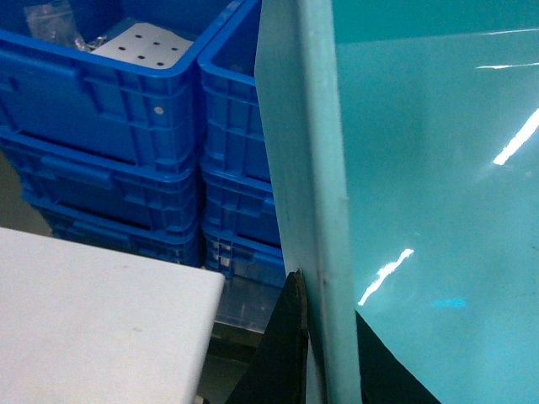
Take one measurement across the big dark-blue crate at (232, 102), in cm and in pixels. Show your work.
Physical size: about 20.3 cm
Endpoints: (228, 22), (237, 174)
Size in pixels = sqrt((237 - 228)^2 + (174 - 22)^2) = 152 px
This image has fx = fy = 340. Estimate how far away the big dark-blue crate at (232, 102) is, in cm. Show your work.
Distance = focal length * physical size / size in pixels = 340 * 20.3 / 152 = 45.4 cm
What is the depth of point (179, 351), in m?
0.367
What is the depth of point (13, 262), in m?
0.401
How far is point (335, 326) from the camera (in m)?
0.066
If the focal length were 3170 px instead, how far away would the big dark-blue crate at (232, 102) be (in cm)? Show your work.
Distance = focal length * physical size / size in pixels = 3170 * 20.3 / 152 = 423.4 cm
